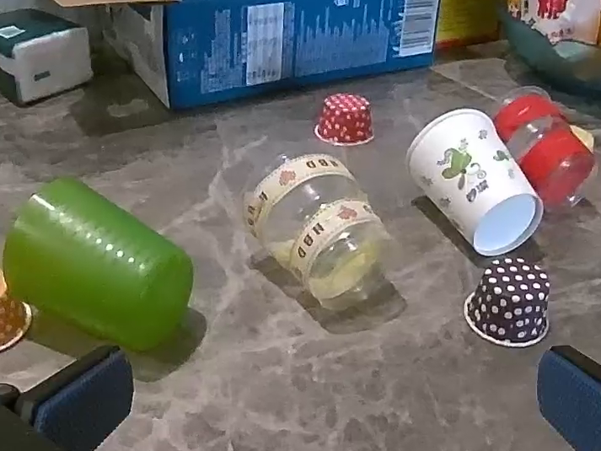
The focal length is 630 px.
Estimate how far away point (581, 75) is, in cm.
59.0
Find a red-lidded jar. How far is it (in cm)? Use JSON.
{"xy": [551, 155], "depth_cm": 40.9}
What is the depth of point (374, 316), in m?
0.34
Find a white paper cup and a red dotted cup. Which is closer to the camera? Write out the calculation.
White paper cup: pixel (462, 163), depth ~ 38.1 cm
Red dotted cup: pixel (345, 117), depth ~ 49.5 cm
Comparison: 38.1 < 49.5
Closer: white paper cup
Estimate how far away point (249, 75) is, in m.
0.56
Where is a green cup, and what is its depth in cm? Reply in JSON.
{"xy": [78, 258], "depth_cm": 27.9}
